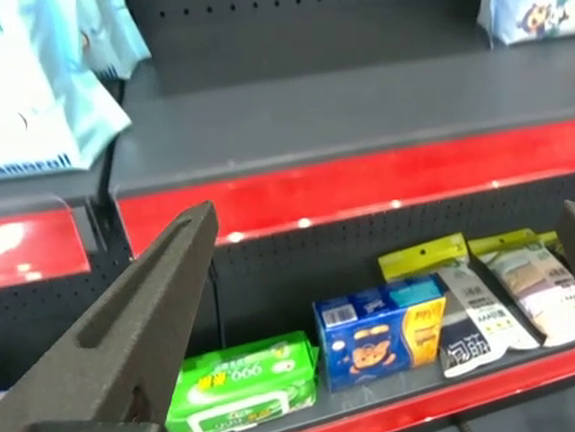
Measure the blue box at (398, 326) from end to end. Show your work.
True span ≈ 15.9 cm
Opposite edges: (322, 347), (442, 315)
Span in pixels = √((442 - 322)² + (347 - 315)²) = 124 px
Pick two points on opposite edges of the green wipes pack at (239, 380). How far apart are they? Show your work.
True span ≈ 9.8 cm
Opposite edges: (232, 349), (250, 425)
Span in pixels = √((250 - 232)² + (425 - 349)²) = 78 px
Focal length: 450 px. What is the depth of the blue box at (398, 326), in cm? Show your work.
Depth = focal length × true span / span in pixels = 450 × 15.9 / 124 = 57.7 cm
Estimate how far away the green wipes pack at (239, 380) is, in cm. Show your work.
Depth = focal length × true span / span in pixels = 450 × 9.8 / 78 = 56.5 cm
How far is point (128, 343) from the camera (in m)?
0.081
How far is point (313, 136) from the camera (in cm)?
31.5
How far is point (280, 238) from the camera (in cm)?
68.5
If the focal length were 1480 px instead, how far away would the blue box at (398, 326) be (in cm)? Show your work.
Depth = focal length × true span / span in pixels = 1480 × 15.9 / 124 = 189.8 cm
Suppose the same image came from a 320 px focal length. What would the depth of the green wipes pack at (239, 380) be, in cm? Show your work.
Depth = focal length × true span / span in pixels = 320 × 9.8 / 78 = 40.2 cm
